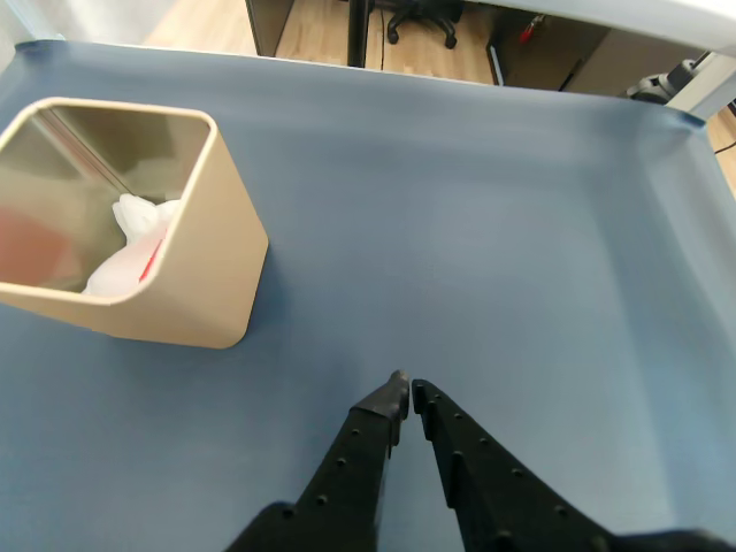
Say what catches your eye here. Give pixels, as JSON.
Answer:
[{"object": "box", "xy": [197, 277]}, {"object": "cube", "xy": [147, 262]}]

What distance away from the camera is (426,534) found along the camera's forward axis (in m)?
0.166

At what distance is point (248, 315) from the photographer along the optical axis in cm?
21.4
